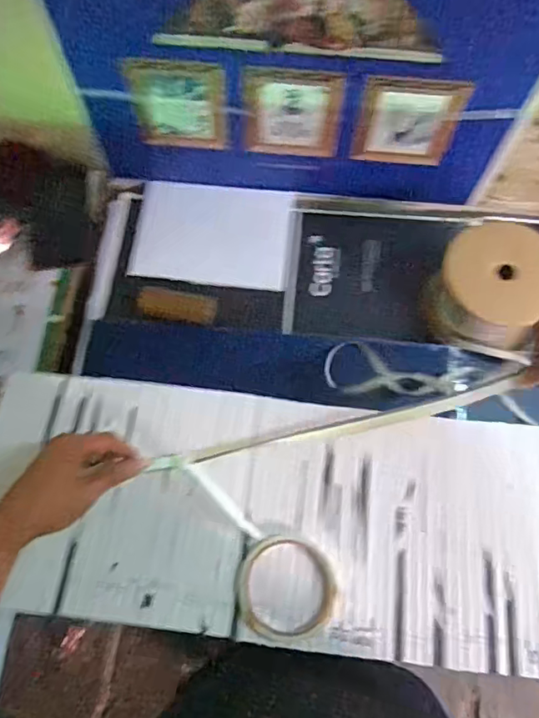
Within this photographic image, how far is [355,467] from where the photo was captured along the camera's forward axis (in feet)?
1.800

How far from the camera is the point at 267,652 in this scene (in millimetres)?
619

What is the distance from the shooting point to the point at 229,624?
500 mm

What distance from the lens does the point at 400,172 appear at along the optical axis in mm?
831

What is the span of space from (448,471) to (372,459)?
7.9 cm

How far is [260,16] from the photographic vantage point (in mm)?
586

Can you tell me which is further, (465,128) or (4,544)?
(465,128)

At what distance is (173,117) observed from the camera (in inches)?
29.21

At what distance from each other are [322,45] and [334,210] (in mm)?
292

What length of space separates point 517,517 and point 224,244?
558mm

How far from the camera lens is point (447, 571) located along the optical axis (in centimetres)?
51.7

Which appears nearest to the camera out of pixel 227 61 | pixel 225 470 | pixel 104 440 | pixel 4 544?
pixel 4 544

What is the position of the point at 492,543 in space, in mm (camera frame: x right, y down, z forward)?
(216, 178, 525)

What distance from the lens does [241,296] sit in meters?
0.778

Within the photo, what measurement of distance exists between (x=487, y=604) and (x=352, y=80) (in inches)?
23.50

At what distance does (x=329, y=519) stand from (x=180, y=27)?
1.882ft

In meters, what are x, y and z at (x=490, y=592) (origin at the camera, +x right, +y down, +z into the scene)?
(0.208, 0.220, 0.513)

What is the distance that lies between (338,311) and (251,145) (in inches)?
10.91

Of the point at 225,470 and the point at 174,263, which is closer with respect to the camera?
the point at 225,470

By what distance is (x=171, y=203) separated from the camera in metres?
0.872

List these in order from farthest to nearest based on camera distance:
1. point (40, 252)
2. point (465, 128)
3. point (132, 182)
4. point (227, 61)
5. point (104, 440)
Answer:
point (132, 182) > point (40, 252) > point (465, 128) > point (227, 61) > point (104, 440)

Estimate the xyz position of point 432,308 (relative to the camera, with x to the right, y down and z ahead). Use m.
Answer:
(0.238, -0.073, 0.785)

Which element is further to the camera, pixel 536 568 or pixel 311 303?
pixel 311 303
